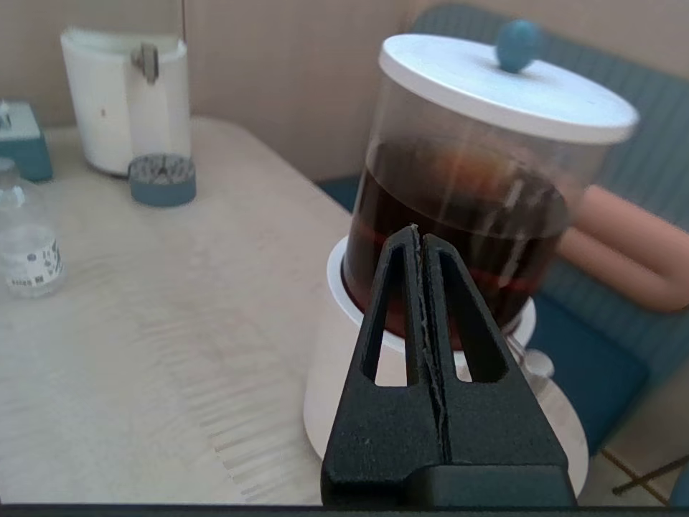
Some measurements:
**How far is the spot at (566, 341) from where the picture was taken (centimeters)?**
122.7 centimeters

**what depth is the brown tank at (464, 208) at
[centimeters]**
30.7 centimeters

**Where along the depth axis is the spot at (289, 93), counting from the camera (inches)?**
55.2 inches

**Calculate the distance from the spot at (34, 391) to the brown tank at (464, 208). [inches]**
21.3 inches

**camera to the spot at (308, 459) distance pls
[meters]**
0.540 meters

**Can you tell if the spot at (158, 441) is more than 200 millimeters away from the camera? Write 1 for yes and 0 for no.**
1

